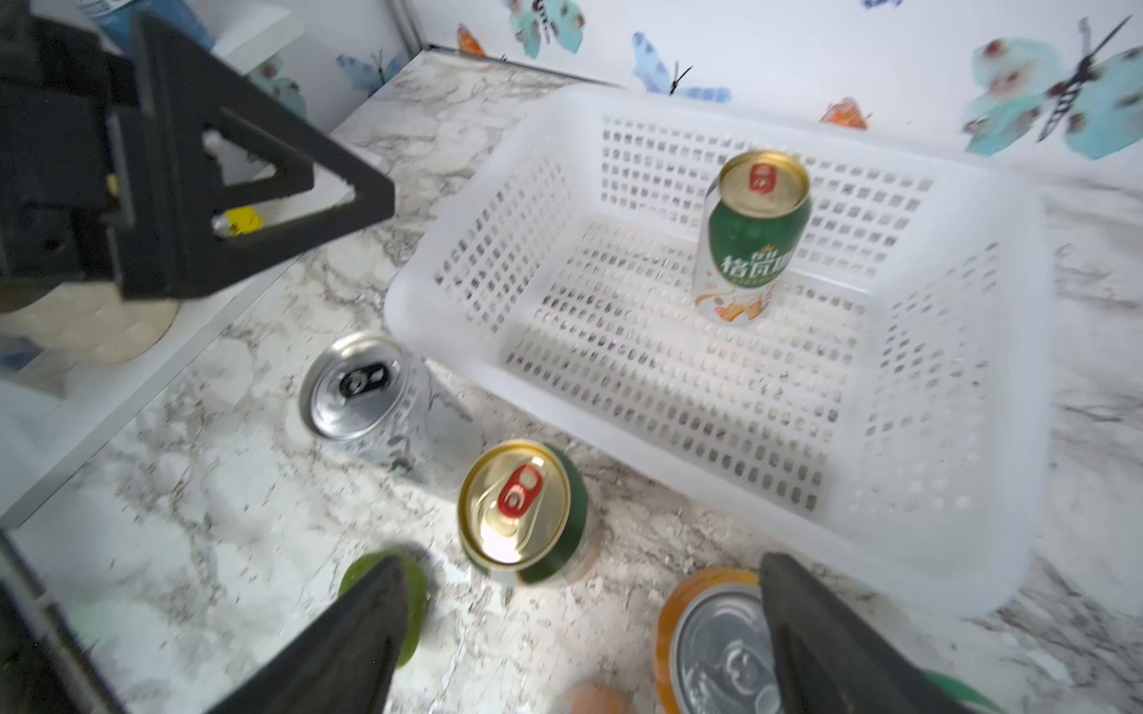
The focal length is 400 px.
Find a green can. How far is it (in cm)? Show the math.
Position in the image: (756, 206)
Edge pixels: (706, 219), (794, 255)
Size in the image = √((794 - 706)² + (255 - 219)²) = 95 px
Physical size ≈ 5.9 cm
Depth = focal length × physical size / size in the image = 400 × 5.9 / 95 = 24.8 cm
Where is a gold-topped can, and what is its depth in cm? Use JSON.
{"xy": [530, 522], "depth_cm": 17.9}
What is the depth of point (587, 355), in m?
0.332
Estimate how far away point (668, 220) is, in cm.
37.3
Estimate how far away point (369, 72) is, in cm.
63.4
